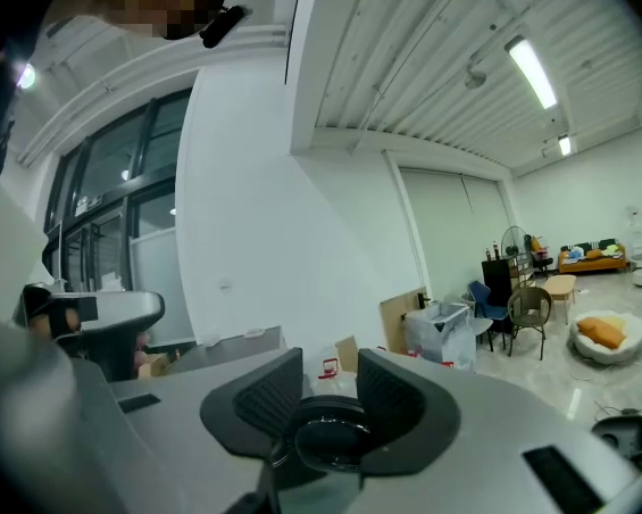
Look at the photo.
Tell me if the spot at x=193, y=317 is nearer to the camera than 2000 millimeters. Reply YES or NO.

YES

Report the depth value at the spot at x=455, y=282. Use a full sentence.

The spot at x=455, y=282 is at a depth of 199.9 centimeters.

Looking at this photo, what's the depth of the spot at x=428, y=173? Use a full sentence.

In this image, the depth of the spot at x=428, y=173 is roughly 222.3 centimeters.

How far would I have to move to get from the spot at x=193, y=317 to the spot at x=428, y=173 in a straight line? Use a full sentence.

distance from the spot at x=193, y=317 to the spot at x=428, y=173 is roughly 340.3 centimeters

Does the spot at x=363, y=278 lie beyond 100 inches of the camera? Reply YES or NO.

NO

